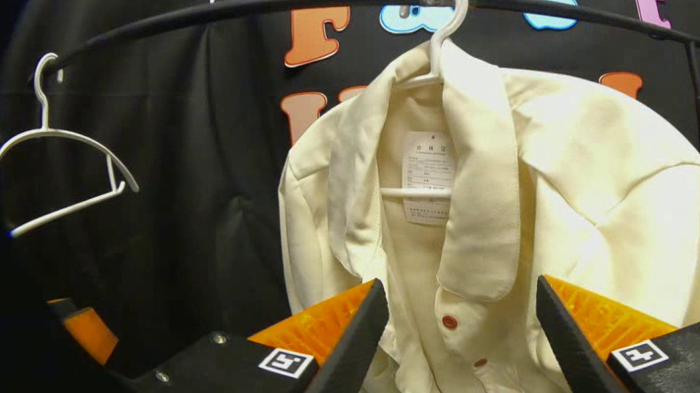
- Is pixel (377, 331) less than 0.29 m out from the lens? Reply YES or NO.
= YES
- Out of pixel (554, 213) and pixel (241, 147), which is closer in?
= pixel (554, 213)
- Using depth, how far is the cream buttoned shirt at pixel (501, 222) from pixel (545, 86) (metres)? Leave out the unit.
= 0.11
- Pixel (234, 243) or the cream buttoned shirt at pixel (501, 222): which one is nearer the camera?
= cream buttoned shirt at pixel (501, 222)
